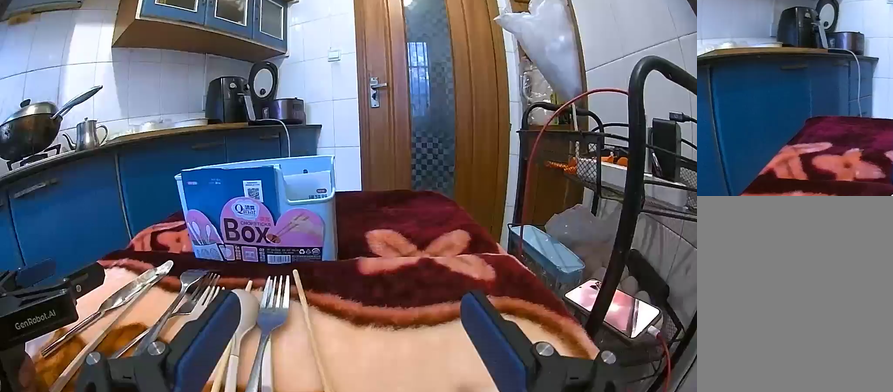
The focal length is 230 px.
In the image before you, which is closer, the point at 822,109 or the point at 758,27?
the point at 822,109

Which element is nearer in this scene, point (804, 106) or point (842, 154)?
point (842, 154)

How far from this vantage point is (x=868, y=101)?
156.4cm

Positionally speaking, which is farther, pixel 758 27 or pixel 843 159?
pixel 758 27

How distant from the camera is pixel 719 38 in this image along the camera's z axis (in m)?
1.196

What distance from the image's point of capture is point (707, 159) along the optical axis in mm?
613

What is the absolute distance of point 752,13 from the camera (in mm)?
1356

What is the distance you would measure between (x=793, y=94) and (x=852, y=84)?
528mm

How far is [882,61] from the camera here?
154.9cm

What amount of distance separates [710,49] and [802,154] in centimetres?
78.3

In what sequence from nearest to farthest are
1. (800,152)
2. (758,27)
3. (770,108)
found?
(800,152) → (770,108) → (758,27)

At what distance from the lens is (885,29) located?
1505 mm

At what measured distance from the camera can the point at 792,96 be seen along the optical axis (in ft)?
2.969

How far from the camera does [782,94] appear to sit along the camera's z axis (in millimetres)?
861

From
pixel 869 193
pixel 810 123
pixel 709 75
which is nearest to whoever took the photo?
pixel 869 193

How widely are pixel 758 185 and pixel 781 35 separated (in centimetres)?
113.3

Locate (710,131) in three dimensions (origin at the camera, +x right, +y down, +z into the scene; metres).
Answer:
(-0.242, 0.082, 0.625)

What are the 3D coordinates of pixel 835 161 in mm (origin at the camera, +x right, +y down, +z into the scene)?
(58, 92, 322)

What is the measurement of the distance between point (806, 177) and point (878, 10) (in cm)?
152.6

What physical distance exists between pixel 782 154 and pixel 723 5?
111.3 cm

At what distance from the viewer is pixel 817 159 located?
0.333 meters

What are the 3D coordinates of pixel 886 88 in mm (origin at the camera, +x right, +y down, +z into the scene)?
(639, -85, 1554)

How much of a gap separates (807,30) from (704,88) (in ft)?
2.602
